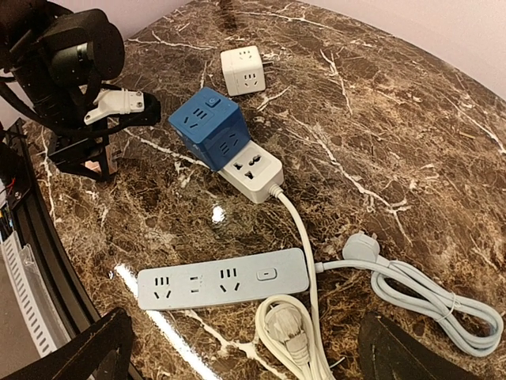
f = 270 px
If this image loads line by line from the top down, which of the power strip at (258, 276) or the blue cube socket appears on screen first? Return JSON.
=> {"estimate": "the blue cube socket"}
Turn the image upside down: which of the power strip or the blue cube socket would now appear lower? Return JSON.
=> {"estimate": "the blue cube socket"}
